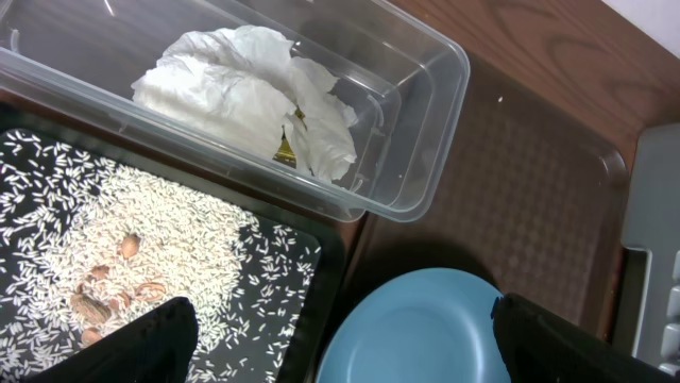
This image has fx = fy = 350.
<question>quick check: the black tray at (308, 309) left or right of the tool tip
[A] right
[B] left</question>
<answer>[B]</answer>
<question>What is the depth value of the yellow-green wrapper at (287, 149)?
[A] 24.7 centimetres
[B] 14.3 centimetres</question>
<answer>[A]</answer>
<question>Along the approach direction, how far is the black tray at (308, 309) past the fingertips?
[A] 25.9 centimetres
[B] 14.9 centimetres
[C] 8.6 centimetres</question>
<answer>[B]</answer>
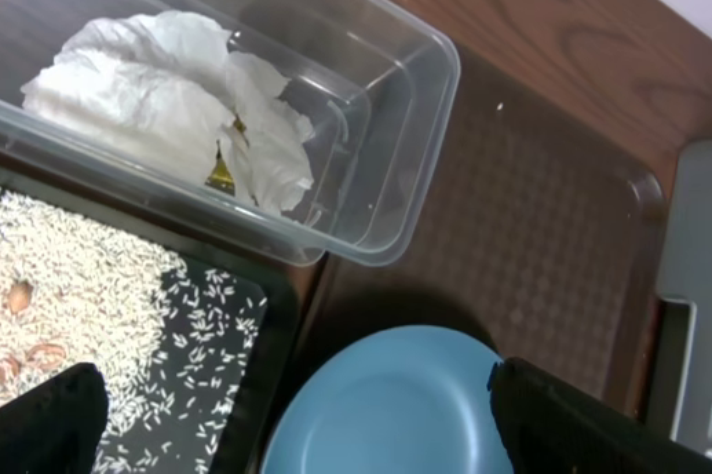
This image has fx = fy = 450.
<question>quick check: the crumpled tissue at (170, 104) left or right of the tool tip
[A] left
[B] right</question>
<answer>[A]</answer>
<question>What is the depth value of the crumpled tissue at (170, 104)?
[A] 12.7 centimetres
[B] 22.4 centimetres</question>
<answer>[B]</answer>
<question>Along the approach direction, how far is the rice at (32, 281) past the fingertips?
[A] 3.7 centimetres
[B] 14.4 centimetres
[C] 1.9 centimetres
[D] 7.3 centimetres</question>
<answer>[B]</answer>
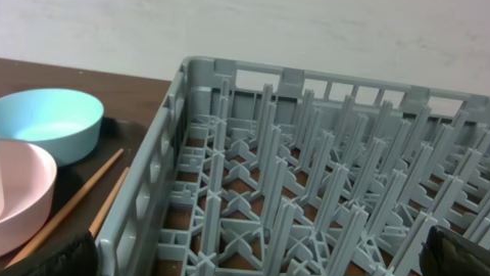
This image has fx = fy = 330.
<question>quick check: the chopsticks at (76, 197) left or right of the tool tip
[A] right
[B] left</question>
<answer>[B]</answer>
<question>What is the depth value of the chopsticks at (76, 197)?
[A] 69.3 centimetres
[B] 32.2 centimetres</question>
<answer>[B]</answer>
